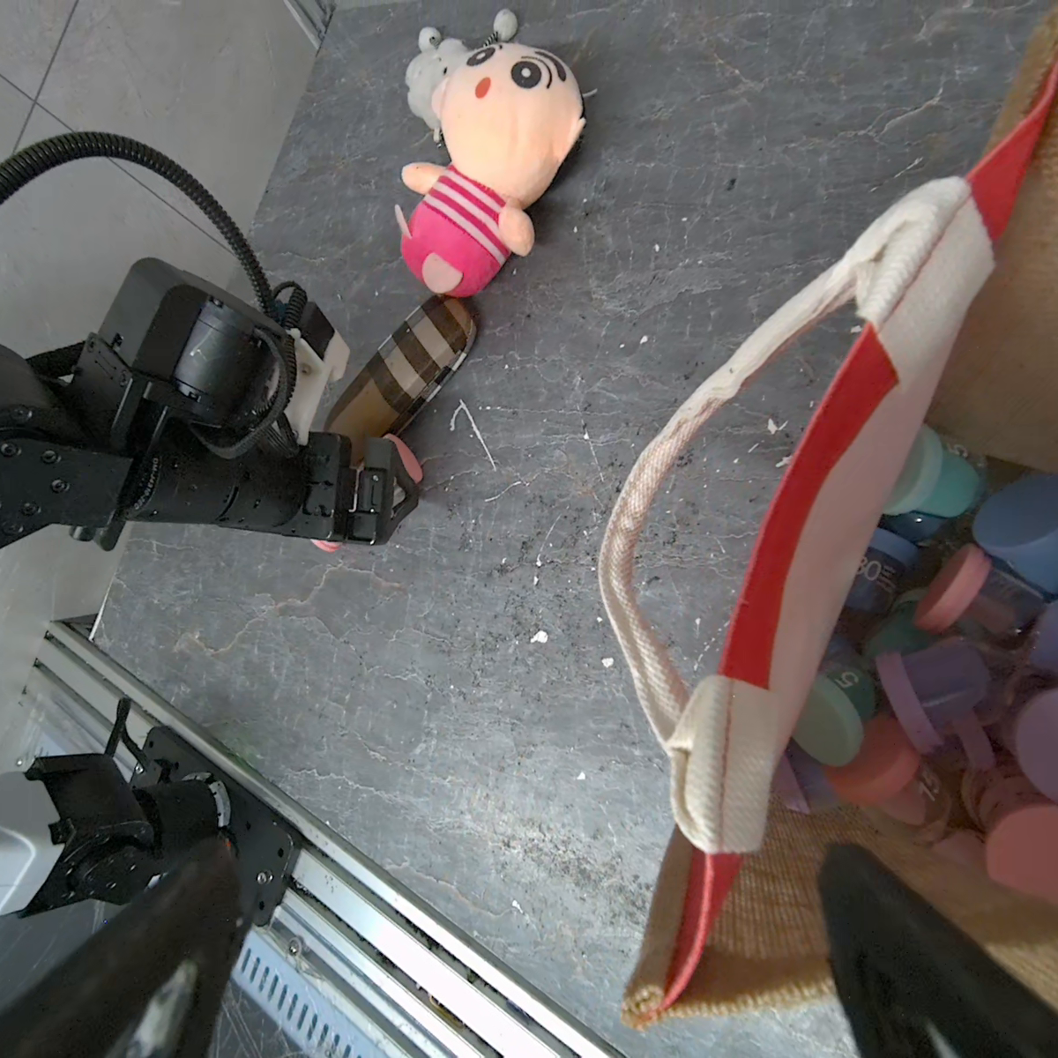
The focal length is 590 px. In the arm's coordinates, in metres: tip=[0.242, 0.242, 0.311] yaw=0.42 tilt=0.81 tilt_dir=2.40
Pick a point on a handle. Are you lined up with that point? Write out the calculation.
Handle: at (621, 586)
Spot straight below the gripper: (731, 747)
Offset right in the image ≈ -0.019 m
Offset up in the image ≈ 0.065 m
Image right, in the arm's axes = (cos(yaw), sin(yaw)) = (cos(0.42), sin(0.42)) = (0.913, 0.408)
Image up, in the arm's axes = (-sin(yaw), cos(yaw)) = (-0.408, 0.913)
Move = offset right × image right + offset up × image up = -0.019 × (0.913, 0.408) + 0.065 × (-0.408, 0.913) = (-0.044, 0.052) m
New position = tip + move = (0.242, 0.242) + (-0.044, 0.052) = (0.198, 0.294) m
Length of the move = √((-0.044)² + 0.052²) = 0.068 m
Lined up (within 0.02 m)? 0.068 ≥ 0.02, so no
